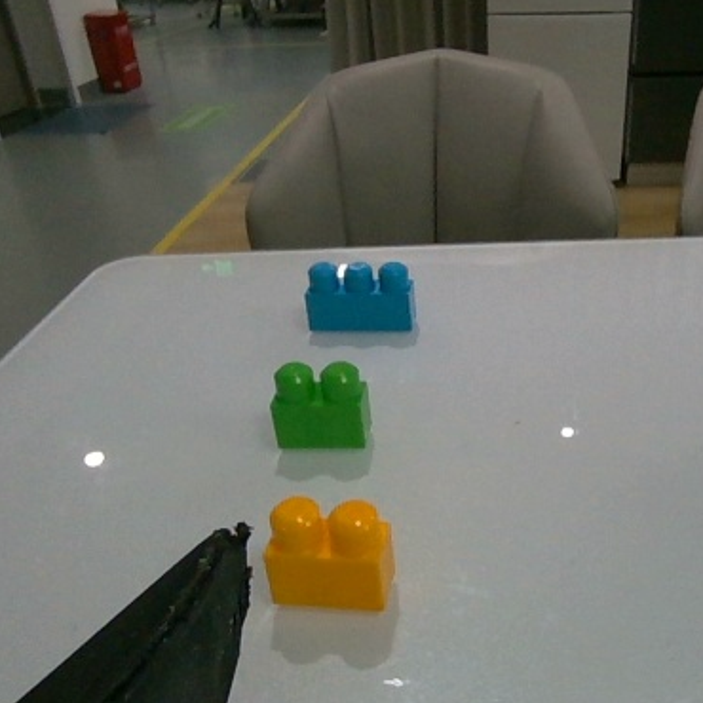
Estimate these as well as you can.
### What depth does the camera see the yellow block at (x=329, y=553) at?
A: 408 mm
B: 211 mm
A

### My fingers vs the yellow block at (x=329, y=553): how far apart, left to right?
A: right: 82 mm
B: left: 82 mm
B

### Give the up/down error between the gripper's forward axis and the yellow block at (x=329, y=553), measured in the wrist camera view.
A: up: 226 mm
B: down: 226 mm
B

